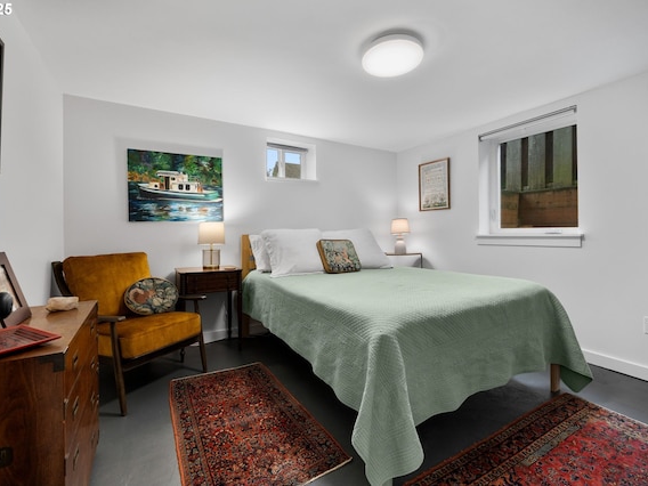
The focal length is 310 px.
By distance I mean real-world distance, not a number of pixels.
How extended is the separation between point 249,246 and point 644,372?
351cm

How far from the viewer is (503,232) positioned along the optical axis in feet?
11.5

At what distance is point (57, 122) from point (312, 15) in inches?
86.4

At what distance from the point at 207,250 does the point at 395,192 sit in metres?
2.80

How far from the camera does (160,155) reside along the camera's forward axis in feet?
9.90

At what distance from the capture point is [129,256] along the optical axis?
2674mm

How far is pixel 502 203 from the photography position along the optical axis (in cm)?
358

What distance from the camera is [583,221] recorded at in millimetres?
2719

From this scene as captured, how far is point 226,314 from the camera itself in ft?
11.0

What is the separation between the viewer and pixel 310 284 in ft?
7.77

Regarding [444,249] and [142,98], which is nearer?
[142,98]

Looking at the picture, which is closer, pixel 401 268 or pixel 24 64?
pixel 24 64

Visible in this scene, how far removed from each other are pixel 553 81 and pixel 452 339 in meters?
2.32

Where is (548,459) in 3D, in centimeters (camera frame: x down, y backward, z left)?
(104, -150, -107)

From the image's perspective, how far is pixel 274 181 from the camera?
364 cm

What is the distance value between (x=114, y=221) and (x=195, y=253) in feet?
2.47

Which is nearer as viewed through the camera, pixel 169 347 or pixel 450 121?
pixel 169 347

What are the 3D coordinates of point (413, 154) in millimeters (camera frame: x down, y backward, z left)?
(-1229, -4371, -1246)

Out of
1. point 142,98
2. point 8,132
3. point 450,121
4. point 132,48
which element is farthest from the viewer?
point 450,121

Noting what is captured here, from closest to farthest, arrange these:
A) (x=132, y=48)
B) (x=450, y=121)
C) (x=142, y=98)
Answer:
(x=132, y=48), (x=142, y=98), (x=450, y=121)

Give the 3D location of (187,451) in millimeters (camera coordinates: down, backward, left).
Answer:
(1048, -1584, 686)

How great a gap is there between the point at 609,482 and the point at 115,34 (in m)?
3.43

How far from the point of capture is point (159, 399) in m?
2.09
